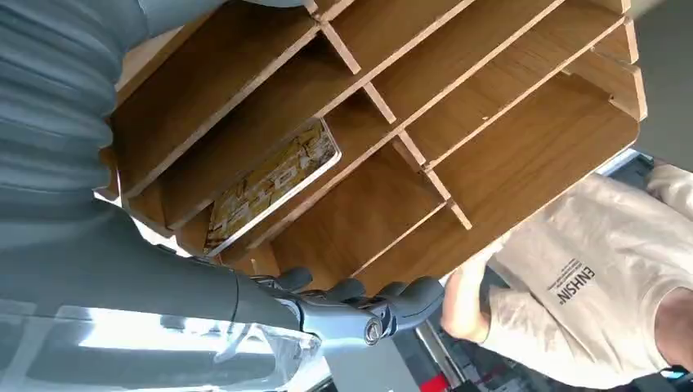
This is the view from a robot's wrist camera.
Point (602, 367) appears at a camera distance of 61.5 centimetres.
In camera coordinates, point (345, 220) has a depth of 20.1 centimetres.
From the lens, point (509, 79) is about 16.0 centimetres away.
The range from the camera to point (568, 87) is 19.7 centimetres.
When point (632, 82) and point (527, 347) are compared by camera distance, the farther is point (527, 347).
